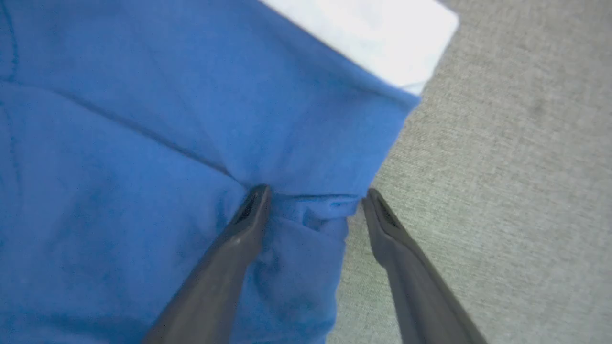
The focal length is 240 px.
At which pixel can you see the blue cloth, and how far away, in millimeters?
[144,119], 102 millimeters

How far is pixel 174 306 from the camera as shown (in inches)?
2.20

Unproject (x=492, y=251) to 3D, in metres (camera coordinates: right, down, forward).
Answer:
(0.083, 0.036, 0.102)

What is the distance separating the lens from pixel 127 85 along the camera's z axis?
0.326ft

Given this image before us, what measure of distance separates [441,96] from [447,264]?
0.239 feet

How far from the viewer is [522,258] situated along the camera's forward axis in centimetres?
10.2

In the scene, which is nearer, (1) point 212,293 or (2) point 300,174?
(1) point 212,293

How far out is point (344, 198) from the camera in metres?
0.098

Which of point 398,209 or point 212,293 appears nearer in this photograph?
point 212,293

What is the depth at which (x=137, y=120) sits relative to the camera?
102 millimetres

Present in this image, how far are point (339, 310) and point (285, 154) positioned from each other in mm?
76

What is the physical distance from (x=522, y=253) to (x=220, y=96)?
5.89 inches

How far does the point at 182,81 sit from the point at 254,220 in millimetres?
66

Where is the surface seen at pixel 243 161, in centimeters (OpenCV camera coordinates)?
(-2.7, -0.4, 10.1)

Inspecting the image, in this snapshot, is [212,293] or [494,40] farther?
[494,40]

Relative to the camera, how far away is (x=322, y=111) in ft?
0.321

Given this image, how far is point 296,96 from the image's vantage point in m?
0.100

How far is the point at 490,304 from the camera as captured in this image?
0.347 ft
